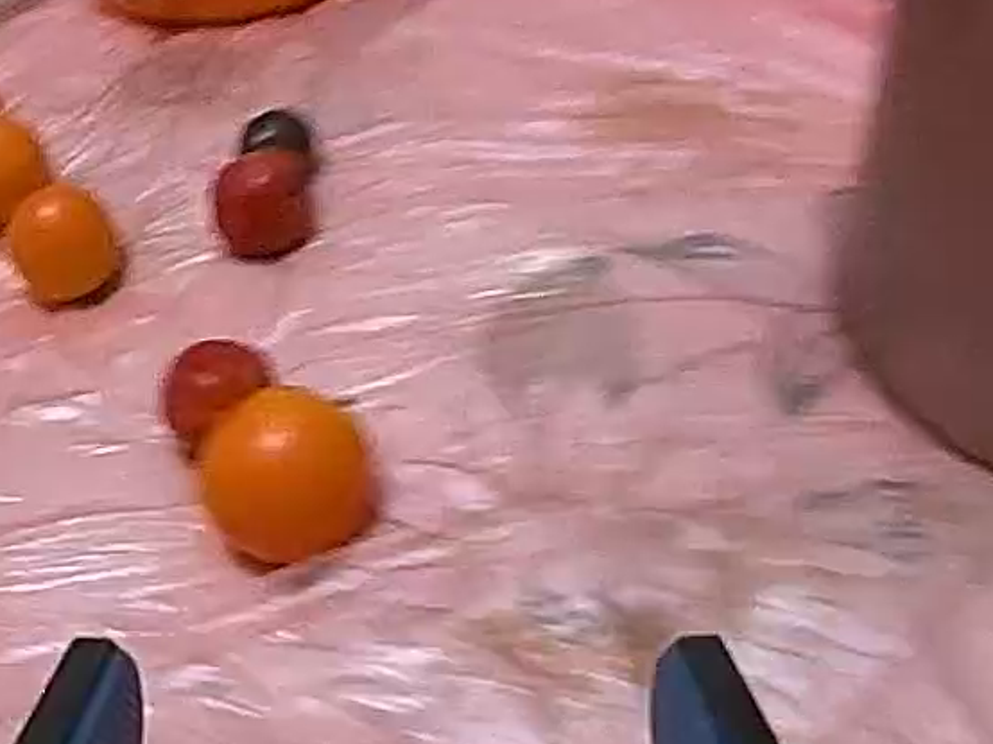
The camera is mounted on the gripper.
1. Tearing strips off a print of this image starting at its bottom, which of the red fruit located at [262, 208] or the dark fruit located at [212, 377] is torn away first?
The dark fruit.
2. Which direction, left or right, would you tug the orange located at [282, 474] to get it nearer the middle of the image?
Right.
